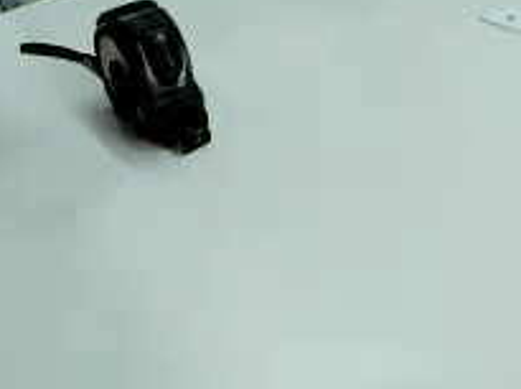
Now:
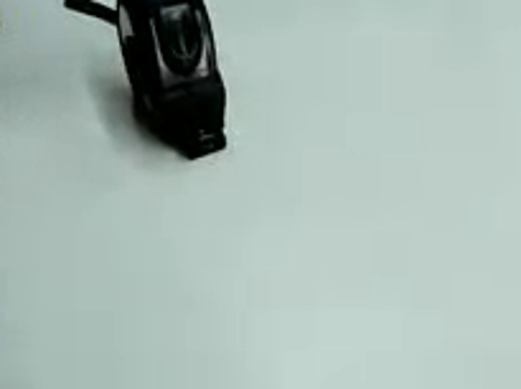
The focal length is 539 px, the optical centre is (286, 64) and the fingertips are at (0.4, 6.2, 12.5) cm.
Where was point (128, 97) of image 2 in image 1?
[111, 114]
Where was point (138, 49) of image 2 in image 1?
[127, 69]
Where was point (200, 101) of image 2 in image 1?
[184, 105]
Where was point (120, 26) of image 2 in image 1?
[101, 55]
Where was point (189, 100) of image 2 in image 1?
[175, 105]
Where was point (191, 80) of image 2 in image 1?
[175, 88]
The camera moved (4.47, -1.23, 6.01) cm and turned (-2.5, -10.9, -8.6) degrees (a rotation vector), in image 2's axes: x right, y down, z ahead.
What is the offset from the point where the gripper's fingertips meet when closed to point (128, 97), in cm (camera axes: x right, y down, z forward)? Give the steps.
In image 1: (111, 114)
Lens distortion: small
Without the rotation = (111, 114) rotated by (2.5, 10.9, 8.6) degrees = (215, 71)
Shift in x = 215 - 128 = 87 px
Pixels from centre = 215 - 286 = -71 px
Depth = (focal length · move right - pixels from centre · move ahead) / shift = (539 · 4.47 - (-71) · 6.01) / 87 = (2409.33 - (-426.71)) / 87 = 2836.04 / 87 = 32.6 cm
Right of the camera ≈ -9.9 cm
Down from the camera ≈ 2.1 cm
From the fingertips = (right, down, depth) - fingertips = (-9.9, 2.1, 32.6) - (0.4, 6.2, 12.5) = (-10.3, -4.1, 20.1) cm
Between the fingers? no
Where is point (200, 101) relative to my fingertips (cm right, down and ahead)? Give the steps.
In image 1: (184, 105)
Lens distortion: small
Without the rotation = (184, 105) rotated by (2.5, 10.9, 8.6) degrees = (284, 73)
Shift in x = 284 - 200 = 84 px
Pixels from centre = 284 - 286 = -2 px
Depth = (focal length · move right - pixels from centre · move ahead) / shift = (539 · 4.47 - (-2) · 6.01) / 84 = (2409.33 - (-12.02)) / 84 = 2421.35 / 84 = 28.8 cm
Right of the camera = (x - centre x) · depth / focal length = (200 - 286) · 28.8 / 539 = -4.6 cm
Down from the camera = (y - centre y) · depth / focal length = (101 - 64) · 28.8 / 539 = 2.0 cm
From the fingertips = (right, down, depth) - fingertips = (-4.6, 2.0, 28.8) - (0.4, 6.2, 12.5) = (-5.0, -4.2, 16.3) cm
Between the fingers? no
